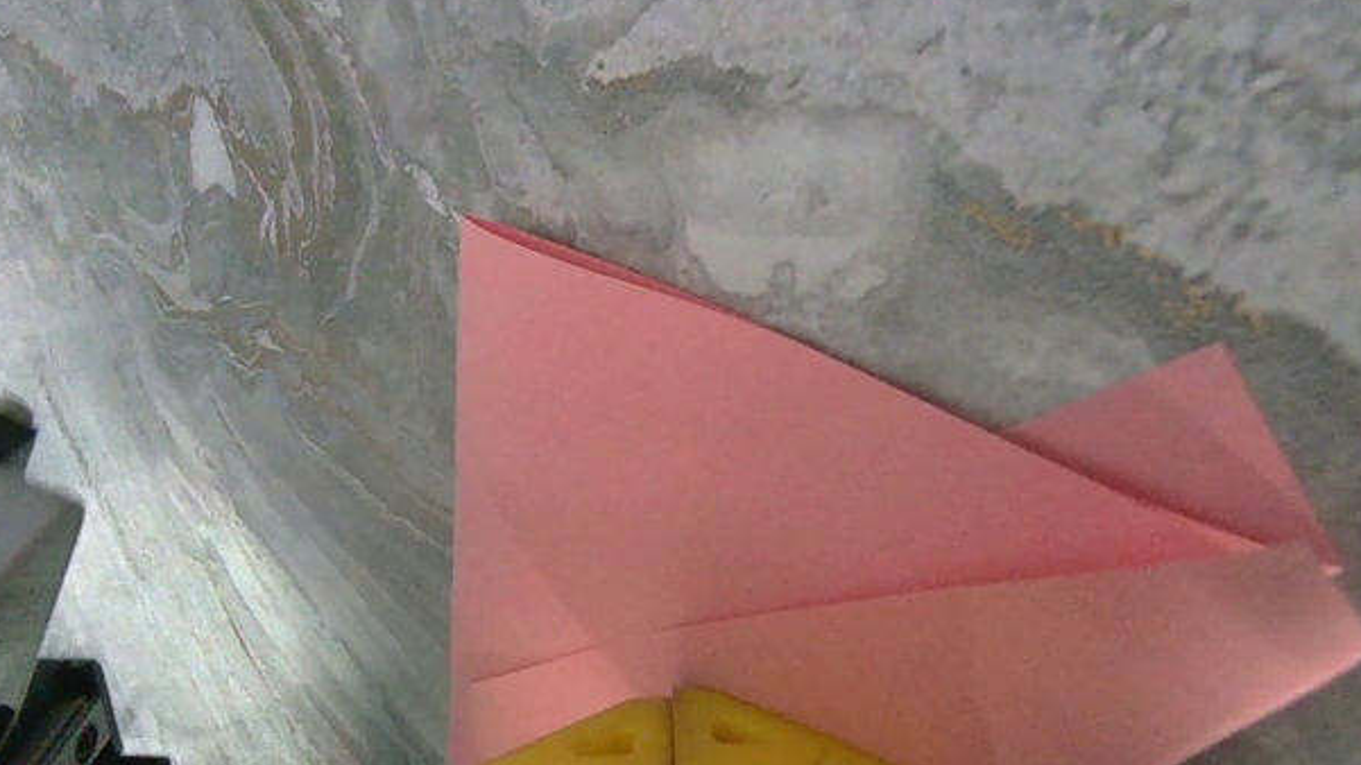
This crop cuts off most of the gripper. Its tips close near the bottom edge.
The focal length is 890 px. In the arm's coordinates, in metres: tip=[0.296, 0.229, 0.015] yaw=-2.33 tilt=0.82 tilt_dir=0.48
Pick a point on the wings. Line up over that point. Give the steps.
Wings: pixel (843, 517)
Going straight down, the gripper lands at: (693, 727)
Offset right in the image: about 0.020 m
Offset up in the image: about 0.028 m
Image right, in the arm's axes = (cos(yaw), sin(yaw)) = (cos(-2.33), sin(-2.33)) = (-0.688, -0.725)
Image up, in the arm's axes = (-sin(yaw), cos(yaw)) = (0.725, -0.688)
Move = offset right * image right + offset up * image up = 0.020 * (-0.688, -0.725) + 0.028 * (0.725, -0.688) = (0.007, -0.034) m
Goal = tip + move = (0.296, 0.229) + (0.007, -0.034) = (0.303, 0.195) m
Distance to move = sqrt(0.007^2 + (-0.034)^2) = 0.035 m
Lined up before moving (within 0.02 m)? 0.035 >= 0.02, so no
